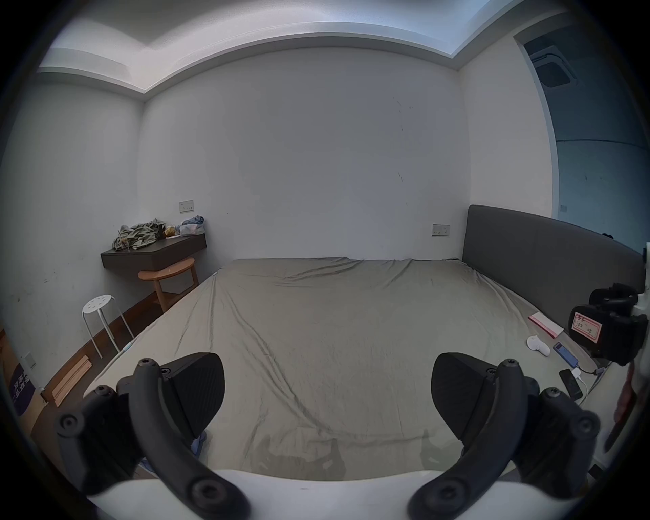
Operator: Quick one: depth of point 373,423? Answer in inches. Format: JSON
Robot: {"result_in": 13.5}
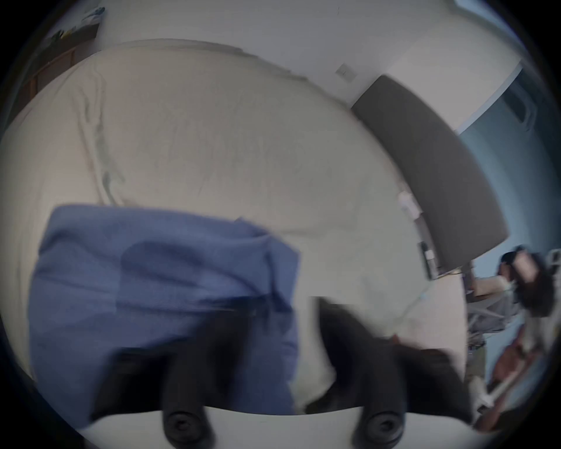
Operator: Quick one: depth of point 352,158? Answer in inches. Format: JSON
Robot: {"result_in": 17.8}
